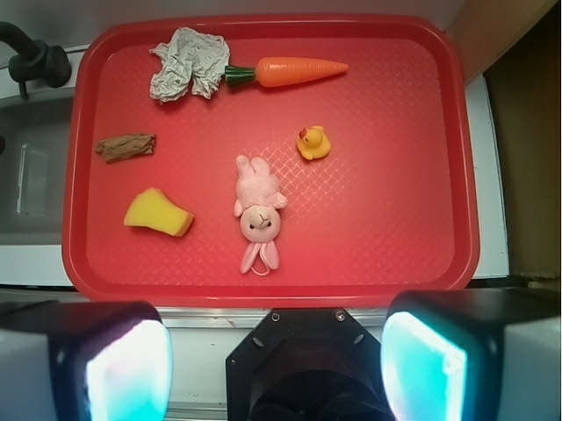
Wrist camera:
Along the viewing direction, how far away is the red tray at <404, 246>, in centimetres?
28.2 cm or so.
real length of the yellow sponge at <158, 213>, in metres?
Somewhere around 0.059 m.
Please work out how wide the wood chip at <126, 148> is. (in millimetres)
24 mm, roughly.
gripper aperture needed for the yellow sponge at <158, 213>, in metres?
About 0.034 m, judging by the image.
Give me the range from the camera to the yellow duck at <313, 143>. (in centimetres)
I'd estimate 27.5 cm.
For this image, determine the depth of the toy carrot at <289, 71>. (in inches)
Roughly 11.3 in.
